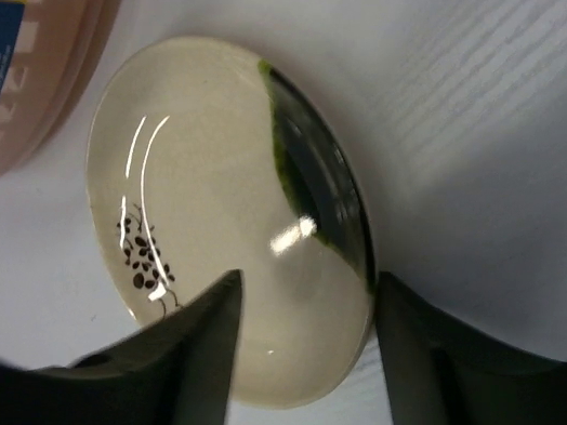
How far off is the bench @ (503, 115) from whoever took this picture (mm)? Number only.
110
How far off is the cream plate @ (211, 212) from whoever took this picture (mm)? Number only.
185
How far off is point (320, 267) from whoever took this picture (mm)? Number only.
157
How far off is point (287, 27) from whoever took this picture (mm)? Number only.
140
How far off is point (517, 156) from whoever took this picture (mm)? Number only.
111
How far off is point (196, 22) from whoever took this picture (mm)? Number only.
161
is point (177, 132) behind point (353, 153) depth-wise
Yes.
